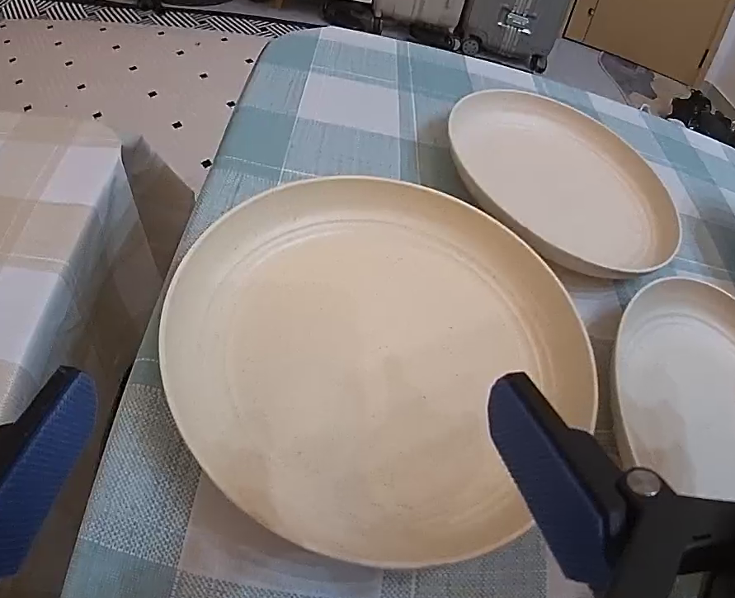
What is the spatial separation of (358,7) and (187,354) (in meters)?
2.094

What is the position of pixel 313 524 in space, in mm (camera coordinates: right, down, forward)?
(-21, 101, 207)

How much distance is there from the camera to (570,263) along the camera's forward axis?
33.2 cm

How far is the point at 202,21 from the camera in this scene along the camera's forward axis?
5.534ft

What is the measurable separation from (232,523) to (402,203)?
21.7 centimetres

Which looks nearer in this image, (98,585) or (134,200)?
(98,585)

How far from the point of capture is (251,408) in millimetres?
233

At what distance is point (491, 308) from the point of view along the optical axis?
12.11 inches

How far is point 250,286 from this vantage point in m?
0.276

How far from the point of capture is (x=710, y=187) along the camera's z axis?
52.6cm

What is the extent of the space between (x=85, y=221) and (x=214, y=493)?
322mm

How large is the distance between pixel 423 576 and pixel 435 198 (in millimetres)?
224

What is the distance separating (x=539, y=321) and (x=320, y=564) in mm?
188

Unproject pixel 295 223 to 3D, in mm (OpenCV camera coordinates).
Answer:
(-44, -47, 305)

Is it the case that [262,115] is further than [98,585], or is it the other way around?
[262,115]

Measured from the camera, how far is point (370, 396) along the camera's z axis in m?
0.255

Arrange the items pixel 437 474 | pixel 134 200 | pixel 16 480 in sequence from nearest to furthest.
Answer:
pixel 16 480
pixel 437 474
pixel 134 200

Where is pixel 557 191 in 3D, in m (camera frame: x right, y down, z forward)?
(0.167, -0.088, 0.407)

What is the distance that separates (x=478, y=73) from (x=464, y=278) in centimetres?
34.0

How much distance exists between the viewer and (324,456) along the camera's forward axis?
230mm

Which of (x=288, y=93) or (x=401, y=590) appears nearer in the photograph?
(x=401, y=590)

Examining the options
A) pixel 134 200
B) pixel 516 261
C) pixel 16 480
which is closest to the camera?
pixel 16 480

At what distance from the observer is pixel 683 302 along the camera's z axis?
33.4 centimetres
